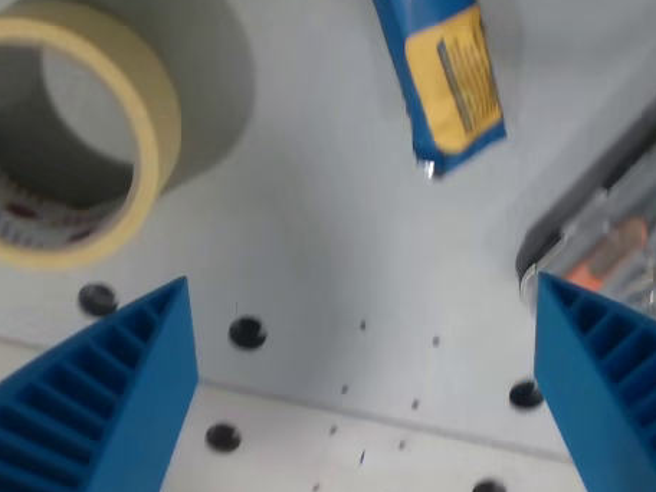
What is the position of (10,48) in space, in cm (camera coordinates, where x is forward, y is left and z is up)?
(36.7, 12.8, 8.0)

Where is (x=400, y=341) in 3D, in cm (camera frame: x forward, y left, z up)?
(41.2, -3.5, -4.6)

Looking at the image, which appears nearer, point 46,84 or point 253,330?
point 46,84

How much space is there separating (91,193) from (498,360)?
203 mm

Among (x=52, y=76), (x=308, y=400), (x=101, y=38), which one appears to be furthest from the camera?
(x=308, y=400)

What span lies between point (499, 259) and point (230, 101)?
13.9 cm

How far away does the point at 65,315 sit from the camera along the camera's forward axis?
414 millimetres

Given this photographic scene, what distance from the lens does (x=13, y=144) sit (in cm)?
38.3

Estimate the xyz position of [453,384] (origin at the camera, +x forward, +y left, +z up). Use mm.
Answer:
(420, -62, -68)

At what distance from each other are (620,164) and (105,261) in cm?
23.3

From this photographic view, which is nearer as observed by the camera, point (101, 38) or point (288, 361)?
point (101, 38)

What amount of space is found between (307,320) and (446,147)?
0.112 metres

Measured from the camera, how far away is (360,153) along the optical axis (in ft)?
1.245

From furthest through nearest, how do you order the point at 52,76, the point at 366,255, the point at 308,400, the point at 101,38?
1. the point at 308,400
2. the point at 366,255
3. the point at 52,76
4. the point at 101,38

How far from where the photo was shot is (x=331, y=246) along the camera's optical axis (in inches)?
15.59

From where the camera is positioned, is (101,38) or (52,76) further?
(52,76)

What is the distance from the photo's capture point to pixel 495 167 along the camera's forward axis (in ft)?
1.245

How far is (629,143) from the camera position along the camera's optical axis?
37.3 cm

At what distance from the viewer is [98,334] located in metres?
0.131

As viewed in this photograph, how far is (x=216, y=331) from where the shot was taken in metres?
0.414

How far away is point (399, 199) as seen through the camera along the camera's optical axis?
386mm

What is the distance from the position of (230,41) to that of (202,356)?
0.149 meters

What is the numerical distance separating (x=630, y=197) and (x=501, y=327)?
85 millimetres
